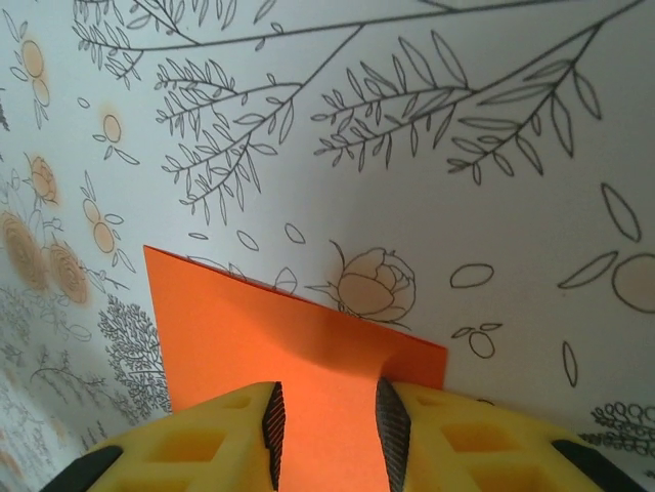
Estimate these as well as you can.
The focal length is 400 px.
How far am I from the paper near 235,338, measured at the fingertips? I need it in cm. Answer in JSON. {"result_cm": 3.8}
